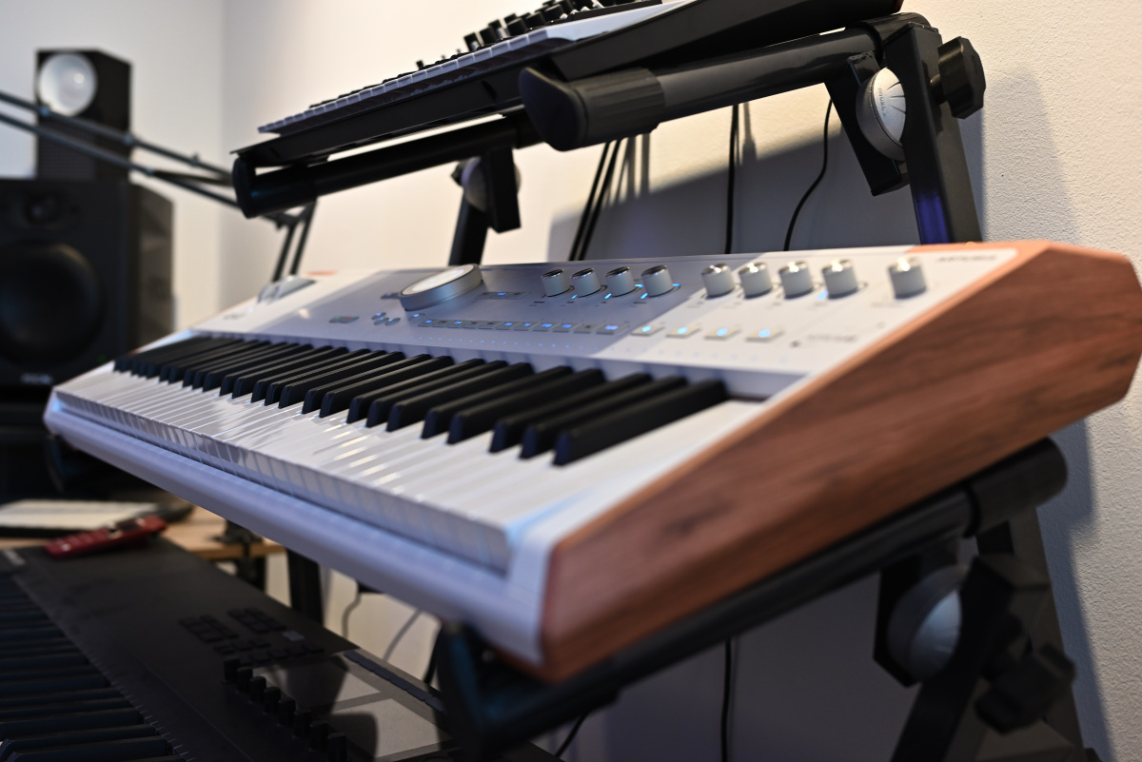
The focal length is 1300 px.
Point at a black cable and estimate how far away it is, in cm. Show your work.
Pixel: (815, 182)
Opposite edges: (786, 250), (832, 102)
Size in pixels = √((832 - 786)² + (250 - 102)²) = 155 px
Actual size ≈ 9.9 cm
Depth = focal length · actual size / size in pixels = 1300 · 9.9 / 155 = 83.0 cm
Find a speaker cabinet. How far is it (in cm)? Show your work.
Pixel: (82, 101)
Opposite edges: (79, 179), (85, 50)
Size in pixels = √((85 - 79)² + (179 - 50)²) = 129 px
Actual size ≈ 16.4 cm
Depth = focal length · actual size / size in pixels = 1300 · 16.4 / 129 = 165.3 cm
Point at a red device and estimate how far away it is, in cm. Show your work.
Pixel: (107, 537)
Opposite edges: (48, 551), (166, 522)
Size in pixels = √((166 - 48)² + (551 - 522)²) = 122 px
Actual size ≈ 10.0 cm
Depth = focal length · actual size / size in pixels = 1300 · 10.0 / 122 = 106.6 cm
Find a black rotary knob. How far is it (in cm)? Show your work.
Pixel: (961, 78)
Opposite edges: (955, 38), (966, 115)
Size in pixels = √((966 - 955)² + (115 - 38)²) = 78 px
Actual size ≈ 3.9 cm
Depth = focal length · actual size / size in pixels = 1300 · 3.9 / 78 = 65.0 cm
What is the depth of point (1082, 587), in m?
0.707
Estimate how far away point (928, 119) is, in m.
0.655
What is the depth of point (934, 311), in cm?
51.2
